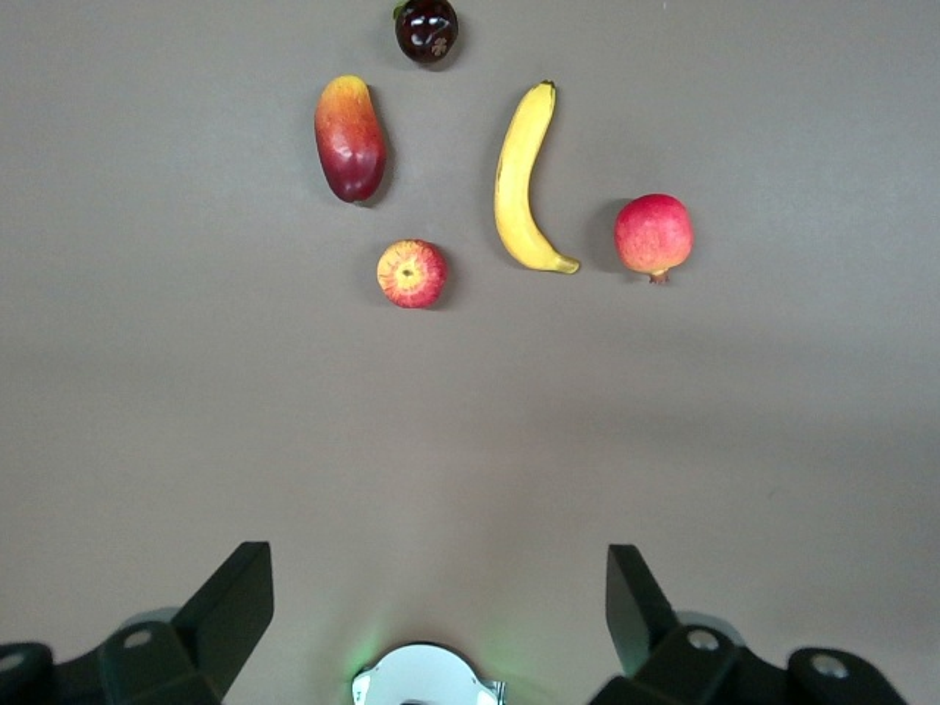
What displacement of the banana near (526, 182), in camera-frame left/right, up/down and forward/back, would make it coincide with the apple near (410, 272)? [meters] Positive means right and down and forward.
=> [-0.117, 0.092, -0.005]
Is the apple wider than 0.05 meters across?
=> yes
